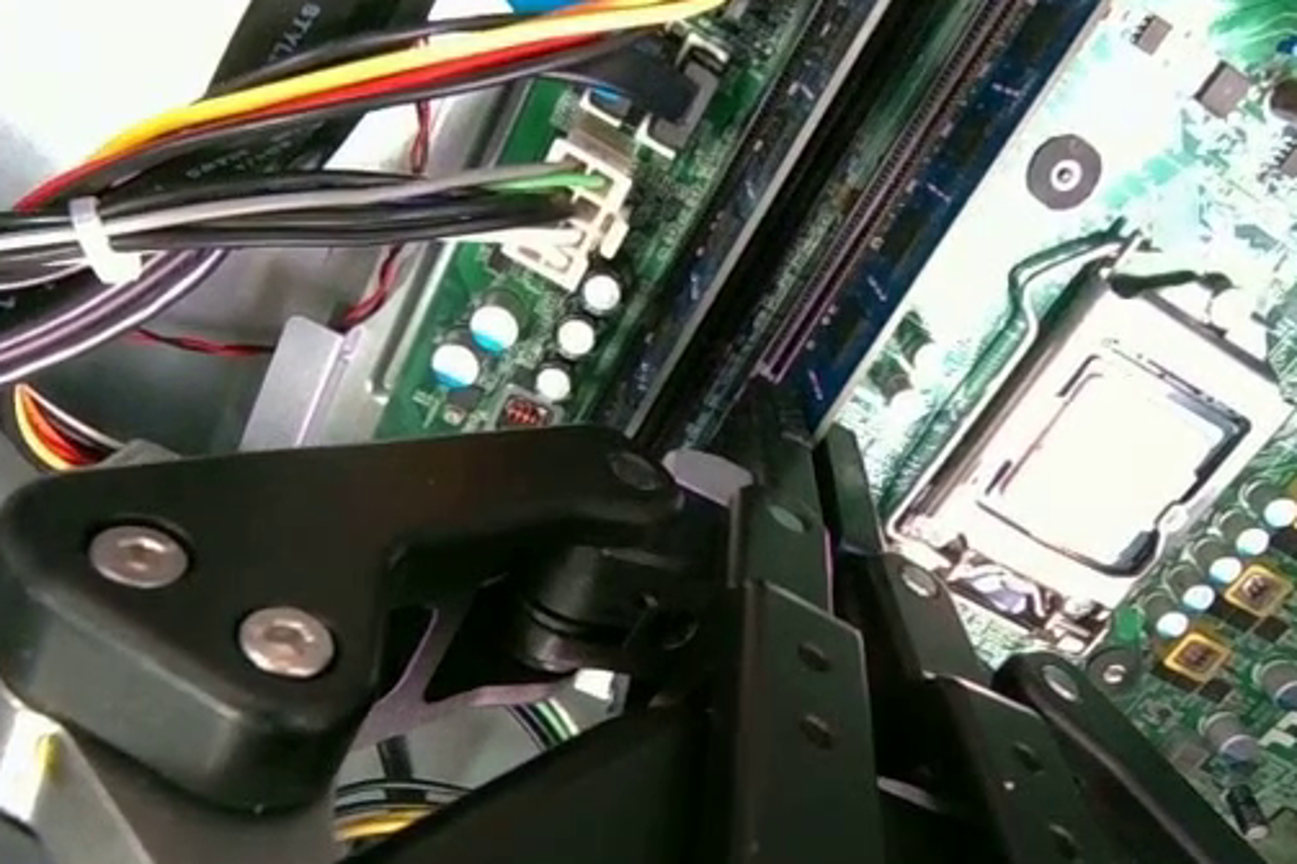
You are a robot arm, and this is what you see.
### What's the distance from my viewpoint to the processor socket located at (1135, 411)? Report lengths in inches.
Roughly 7.1in

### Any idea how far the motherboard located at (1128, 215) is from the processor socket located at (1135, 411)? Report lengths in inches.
Roughly 1.3in

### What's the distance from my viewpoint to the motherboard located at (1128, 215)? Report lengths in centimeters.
Roughly 16.6cm

